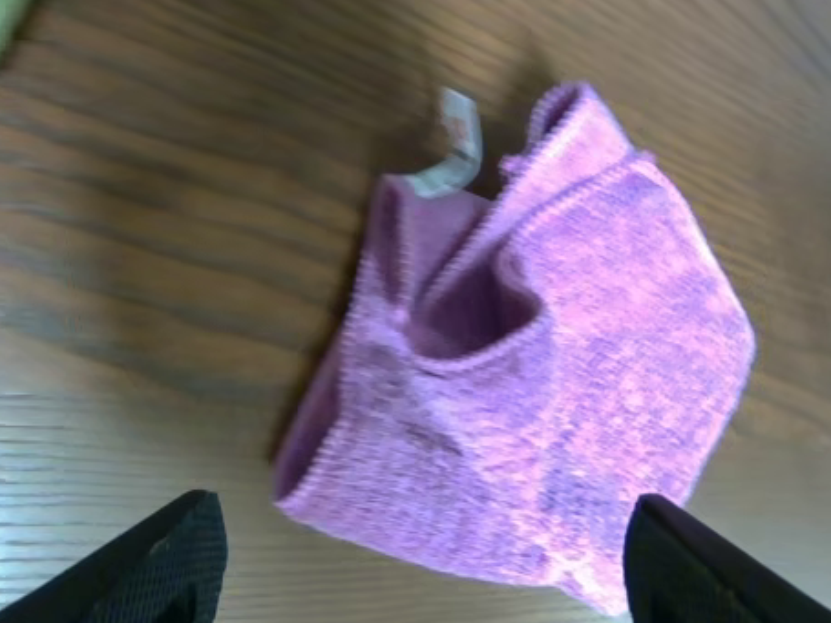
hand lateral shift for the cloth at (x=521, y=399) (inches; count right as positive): 1
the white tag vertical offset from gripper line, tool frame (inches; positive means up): 1
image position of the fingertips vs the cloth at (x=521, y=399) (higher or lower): lower
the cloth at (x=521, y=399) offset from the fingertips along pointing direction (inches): 3
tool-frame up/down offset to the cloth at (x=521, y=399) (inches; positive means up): -1
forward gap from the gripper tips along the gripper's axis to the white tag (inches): 4
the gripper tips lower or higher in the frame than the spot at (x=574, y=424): lower
